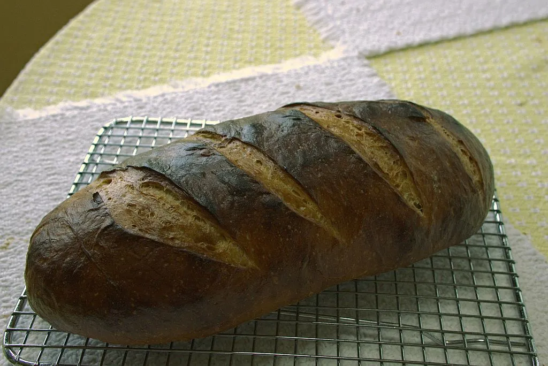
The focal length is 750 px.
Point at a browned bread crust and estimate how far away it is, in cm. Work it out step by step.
Pixel: (255, 219)
Opposite edges: (28, 284), (485, 153)
Size in pixels = √((485 − 28)² + (284 − 153)²) = 475 px
Physical size ≈ 31.0 cm
Depth = focal length × physical size / size in pixels = 750 × 31.0 / 475 = 48.9 cm
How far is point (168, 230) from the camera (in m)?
0.464
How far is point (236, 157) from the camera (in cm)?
50.3
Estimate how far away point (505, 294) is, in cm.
54.7
